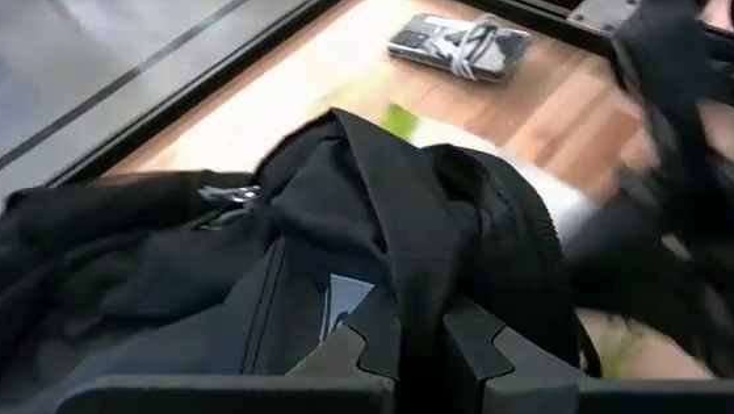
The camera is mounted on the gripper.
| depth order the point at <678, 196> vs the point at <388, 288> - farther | The point at <678, 196> |
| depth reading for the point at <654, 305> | 15.7 centimetres |
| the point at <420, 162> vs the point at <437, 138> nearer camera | The point at <420, 162> |
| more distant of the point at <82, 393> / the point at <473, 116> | The point at <473, 116> |
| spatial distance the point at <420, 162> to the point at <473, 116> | 34.2 centimetres |
